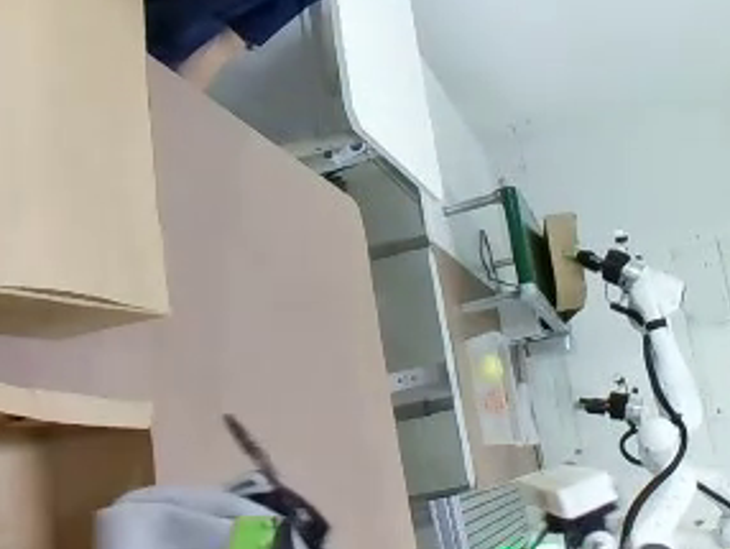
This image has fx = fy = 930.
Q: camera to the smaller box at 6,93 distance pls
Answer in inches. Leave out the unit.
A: 17
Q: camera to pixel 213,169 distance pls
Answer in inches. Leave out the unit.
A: 33
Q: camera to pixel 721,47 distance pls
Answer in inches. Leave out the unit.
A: 131
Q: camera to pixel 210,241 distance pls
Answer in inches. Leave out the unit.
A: 32
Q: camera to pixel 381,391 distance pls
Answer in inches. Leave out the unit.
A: 46
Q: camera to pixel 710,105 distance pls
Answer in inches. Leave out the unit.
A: 141
